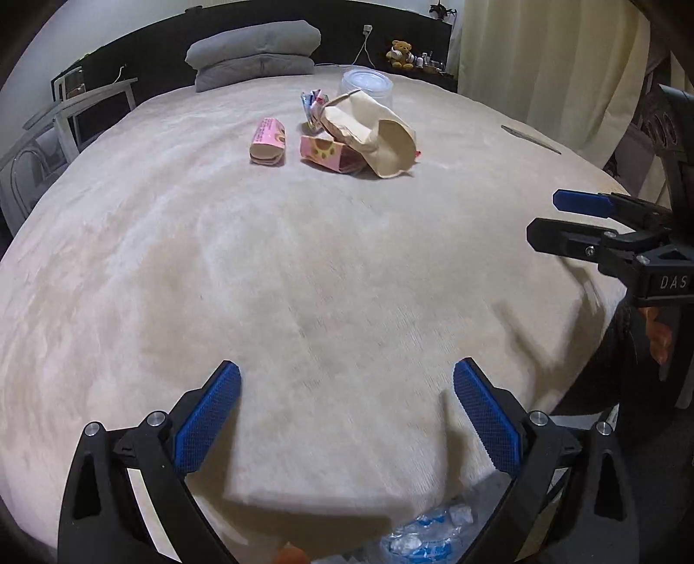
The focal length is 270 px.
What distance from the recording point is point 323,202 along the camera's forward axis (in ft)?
0.618

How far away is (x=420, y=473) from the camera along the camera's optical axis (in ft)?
0.344

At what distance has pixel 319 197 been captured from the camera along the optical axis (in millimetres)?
192

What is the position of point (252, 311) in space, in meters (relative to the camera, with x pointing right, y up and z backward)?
(-0.049, -0.011, -0.131)

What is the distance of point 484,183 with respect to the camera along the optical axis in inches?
9.21

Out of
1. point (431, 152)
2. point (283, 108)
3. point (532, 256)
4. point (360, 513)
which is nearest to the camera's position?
point (360, 513)

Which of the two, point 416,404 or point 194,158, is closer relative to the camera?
point 416,404

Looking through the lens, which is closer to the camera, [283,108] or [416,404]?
[416,404]

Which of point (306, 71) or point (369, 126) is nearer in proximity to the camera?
point (369, 126)

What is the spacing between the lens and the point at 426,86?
0.818 meters

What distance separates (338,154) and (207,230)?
12.6 cm

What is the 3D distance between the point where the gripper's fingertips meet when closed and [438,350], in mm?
49

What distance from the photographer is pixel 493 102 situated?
1261mm

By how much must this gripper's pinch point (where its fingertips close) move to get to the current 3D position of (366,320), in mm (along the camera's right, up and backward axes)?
(9, 19, -8)

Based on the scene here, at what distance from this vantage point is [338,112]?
0.698 feet

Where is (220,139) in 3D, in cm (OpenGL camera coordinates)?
(-16.2, 19.1, -27.3)

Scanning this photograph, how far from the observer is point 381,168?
0.686ft

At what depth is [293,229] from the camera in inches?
6.54

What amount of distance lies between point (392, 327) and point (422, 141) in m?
0.277

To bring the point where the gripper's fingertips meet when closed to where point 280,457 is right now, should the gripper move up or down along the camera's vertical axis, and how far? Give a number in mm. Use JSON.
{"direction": "down", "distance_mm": 40}

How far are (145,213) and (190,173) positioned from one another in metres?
0.076

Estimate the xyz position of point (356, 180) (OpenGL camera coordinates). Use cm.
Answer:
(0.7, 9.2, -21.2)

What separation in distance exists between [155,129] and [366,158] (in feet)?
1.719

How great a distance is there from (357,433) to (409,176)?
208mm

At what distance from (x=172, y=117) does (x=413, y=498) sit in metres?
0.800

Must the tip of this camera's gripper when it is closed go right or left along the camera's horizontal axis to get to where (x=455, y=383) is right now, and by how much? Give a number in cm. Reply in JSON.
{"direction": "right", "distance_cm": 5.0}

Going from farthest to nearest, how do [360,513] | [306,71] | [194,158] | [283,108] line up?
[306,71], [283,108], [194,158], [360,513]
